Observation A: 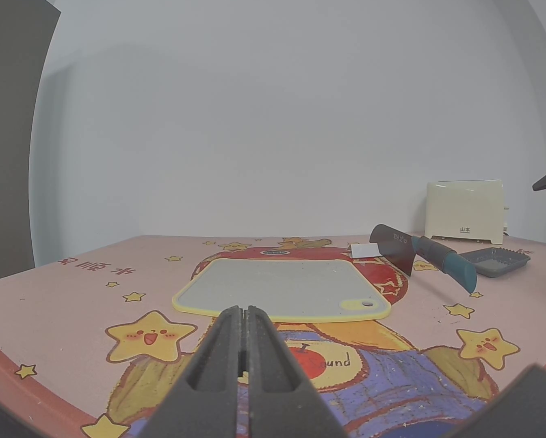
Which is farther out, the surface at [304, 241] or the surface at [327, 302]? surface at [304, 241]
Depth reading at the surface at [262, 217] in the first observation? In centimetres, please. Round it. 62
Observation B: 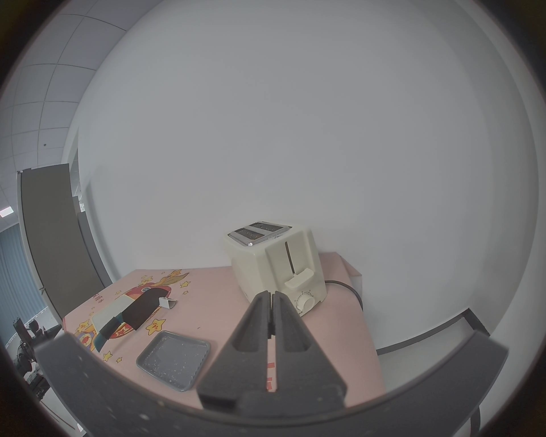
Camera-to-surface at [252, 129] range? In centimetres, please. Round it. 39
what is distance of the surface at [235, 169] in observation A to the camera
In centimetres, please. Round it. 61
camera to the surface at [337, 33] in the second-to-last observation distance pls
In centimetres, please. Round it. 58
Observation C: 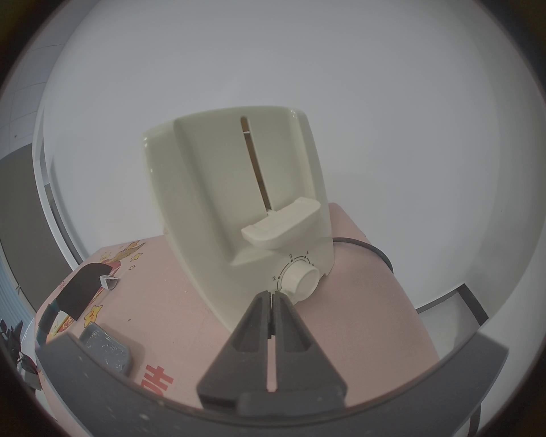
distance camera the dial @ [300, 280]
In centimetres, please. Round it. 9
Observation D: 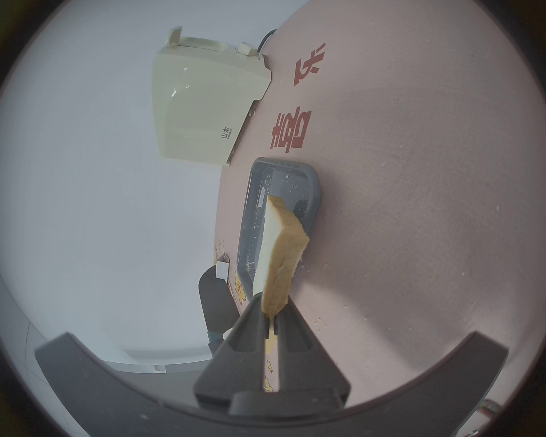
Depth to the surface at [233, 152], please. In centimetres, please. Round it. 29
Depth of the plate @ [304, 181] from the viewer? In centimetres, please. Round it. 10
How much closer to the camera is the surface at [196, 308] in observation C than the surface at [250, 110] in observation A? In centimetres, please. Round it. 46
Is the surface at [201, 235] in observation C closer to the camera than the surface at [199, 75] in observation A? Yes
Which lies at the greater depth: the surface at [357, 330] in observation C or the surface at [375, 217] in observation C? surface at [375, 217] in observation C
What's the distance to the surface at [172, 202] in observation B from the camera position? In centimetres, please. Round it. 51
